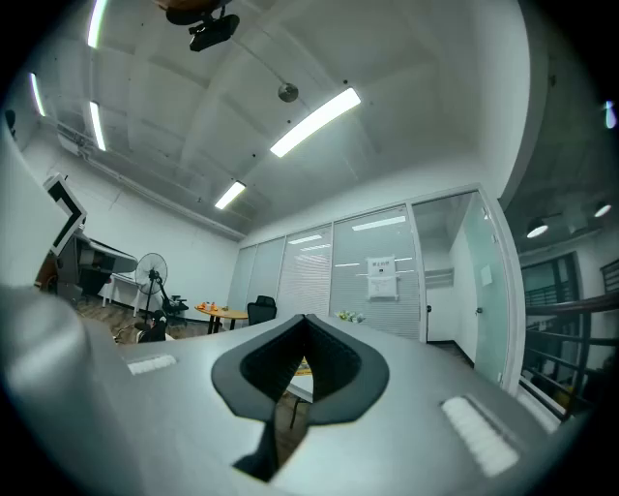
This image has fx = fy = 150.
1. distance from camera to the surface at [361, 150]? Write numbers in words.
two hundred six centimetres
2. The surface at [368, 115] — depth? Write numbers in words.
one hundred sixty-one centimetres
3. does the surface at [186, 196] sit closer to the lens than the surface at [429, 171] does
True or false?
false
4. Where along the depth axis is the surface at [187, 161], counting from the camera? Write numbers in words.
two hundred fifty-six centimetres
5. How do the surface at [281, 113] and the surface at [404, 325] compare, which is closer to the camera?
the surface at [404, 325]
